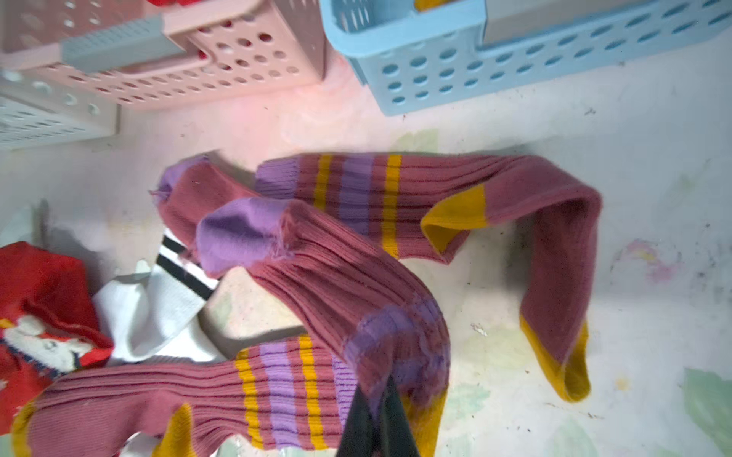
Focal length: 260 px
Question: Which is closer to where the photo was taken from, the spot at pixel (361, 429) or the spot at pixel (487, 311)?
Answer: The spot at pixel (361, 429).

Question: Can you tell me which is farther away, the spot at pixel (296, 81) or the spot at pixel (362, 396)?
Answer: The spot at pixel (296, 81).

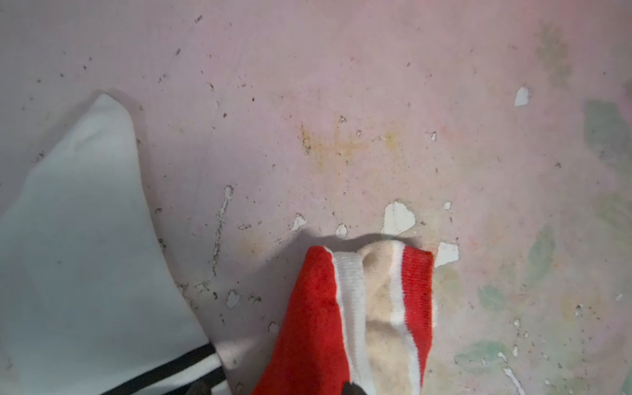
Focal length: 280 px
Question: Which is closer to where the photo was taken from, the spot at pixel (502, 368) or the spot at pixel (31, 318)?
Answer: The spot at pixel (31, 318).

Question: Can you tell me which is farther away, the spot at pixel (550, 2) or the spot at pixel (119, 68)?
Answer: The spot at pixel (550, 2).

